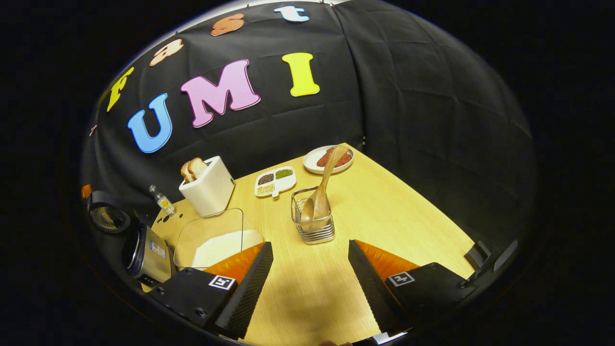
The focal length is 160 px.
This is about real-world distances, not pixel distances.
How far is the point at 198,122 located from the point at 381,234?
2.858 feet

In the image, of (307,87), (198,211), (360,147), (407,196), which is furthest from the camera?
(360,147)

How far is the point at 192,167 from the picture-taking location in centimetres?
41.5

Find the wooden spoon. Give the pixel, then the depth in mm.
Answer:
(321,192), 316 mm

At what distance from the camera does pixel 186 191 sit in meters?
0.397

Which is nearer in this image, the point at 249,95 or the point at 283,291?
the point at 283,291

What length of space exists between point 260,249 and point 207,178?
17.16 inches

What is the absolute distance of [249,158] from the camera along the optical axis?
0.769 m

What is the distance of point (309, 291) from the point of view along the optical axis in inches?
8.54

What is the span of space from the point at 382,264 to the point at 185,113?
0.889m

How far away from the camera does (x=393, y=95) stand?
63.3cm

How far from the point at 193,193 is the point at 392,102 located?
103.8 centimetres

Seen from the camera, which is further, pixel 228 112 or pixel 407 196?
pixel 228 112

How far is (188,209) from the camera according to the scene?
1.772 feet

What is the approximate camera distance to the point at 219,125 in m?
0.624

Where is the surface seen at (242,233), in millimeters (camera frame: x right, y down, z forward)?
(-179, 176, 374)

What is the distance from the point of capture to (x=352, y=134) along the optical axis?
946 millimetres

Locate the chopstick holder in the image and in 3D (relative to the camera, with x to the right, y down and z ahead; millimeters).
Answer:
[313,221], at (12, 97, 287)

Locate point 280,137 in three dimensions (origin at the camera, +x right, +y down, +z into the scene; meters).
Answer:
(-0.139, -0.234, 0.782)
